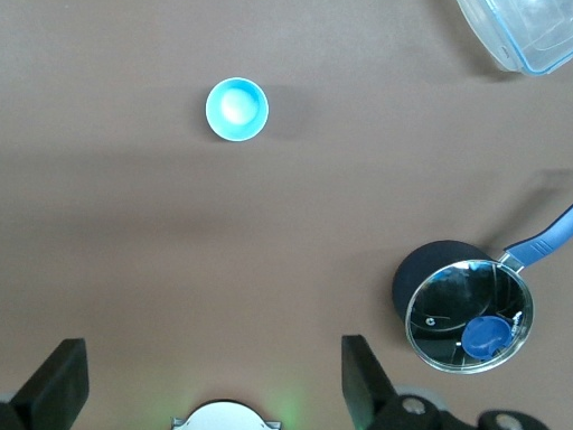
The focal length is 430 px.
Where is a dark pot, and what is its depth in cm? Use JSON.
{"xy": [470, 312], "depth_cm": 59.6}
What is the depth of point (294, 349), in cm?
70.1
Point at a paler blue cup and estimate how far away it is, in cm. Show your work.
Pixel: (236, 109)
Edge pixels: (236, 77), (236, 141)
Size in pixels = 141 - 77 = 64 px
Physical size ≈ 8.4 cm
Depth = focal length · physical size / size in pixels = 430 · 8.4 / 64 = 56.4 cm
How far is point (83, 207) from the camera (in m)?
0.656
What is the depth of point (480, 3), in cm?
52.0
